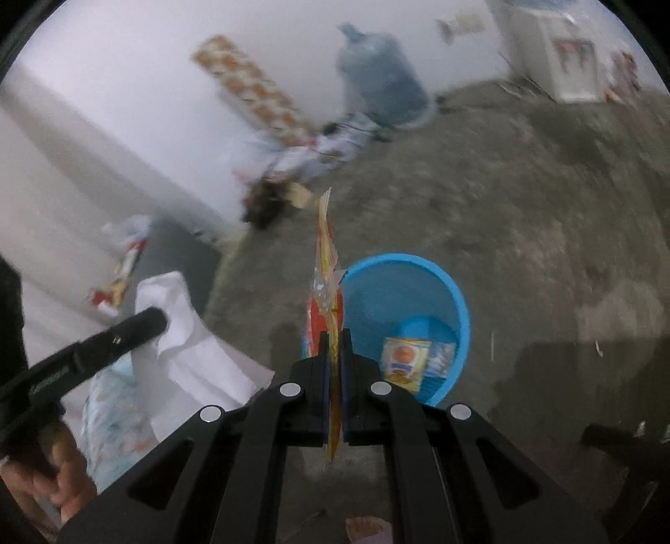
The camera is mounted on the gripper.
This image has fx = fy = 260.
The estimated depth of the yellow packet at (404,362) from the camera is 468 mm.
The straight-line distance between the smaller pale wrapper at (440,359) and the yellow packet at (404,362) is 71 mm.
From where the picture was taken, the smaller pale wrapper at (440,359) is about 442 mm away.
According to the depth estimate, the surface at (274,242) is 1004 mm from the camera.
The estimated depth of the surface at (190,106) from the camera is 939 mm.
